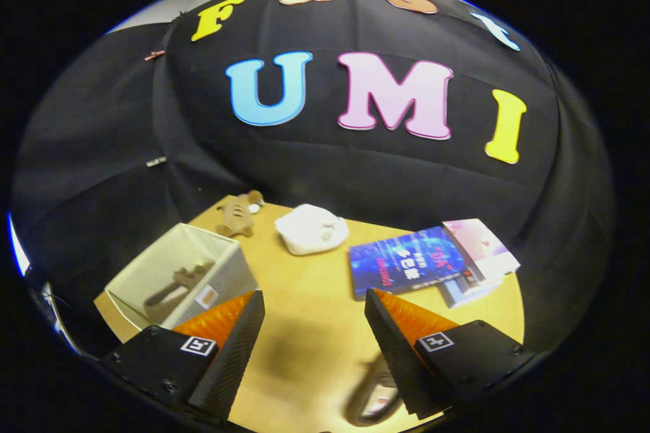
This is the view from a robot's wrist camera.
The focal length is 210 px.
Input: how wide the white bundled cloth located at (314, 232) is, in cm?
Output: 15 cm
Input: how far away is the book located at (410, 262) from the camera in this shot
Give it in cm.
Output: 43 cm
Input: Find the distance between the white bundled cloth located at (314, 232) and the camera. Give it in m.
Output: 0.51 m
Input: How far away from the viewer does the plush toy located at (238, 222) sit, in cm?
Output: 63 cm
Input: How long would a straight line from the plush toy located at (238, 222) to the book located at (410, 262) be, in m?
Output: 0.51 m
